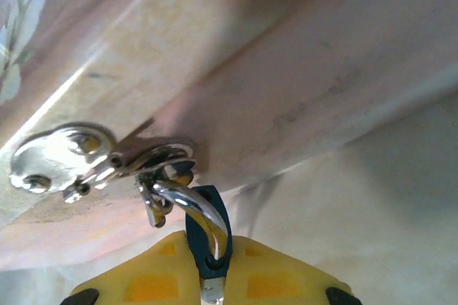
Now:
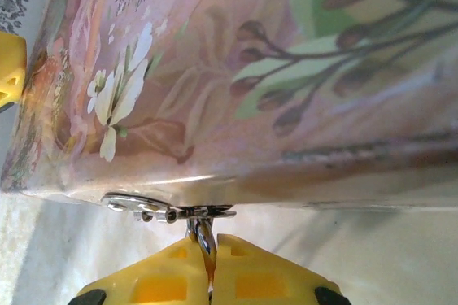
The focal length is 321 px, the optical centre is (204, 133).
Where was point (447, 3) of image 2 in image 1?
out of view
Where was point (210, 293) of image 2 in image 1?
moved
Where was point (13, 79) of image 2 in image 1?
out of view
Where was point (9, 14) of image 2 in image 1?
out of view
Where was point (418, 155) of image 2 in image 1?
on the gripper
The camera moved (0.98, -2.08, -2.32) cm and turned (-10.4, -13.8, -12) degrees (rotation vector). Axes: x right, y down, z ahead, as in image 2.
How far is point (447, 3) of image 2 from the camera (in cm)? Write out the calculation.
In image 1: out of view, so can't triangulate
Depth ≈ 3.3 cm
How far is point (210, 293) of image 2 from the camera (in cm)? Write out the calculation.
In image 1: it moved, so can't triangulate
Depth ≈ 6.6 cm
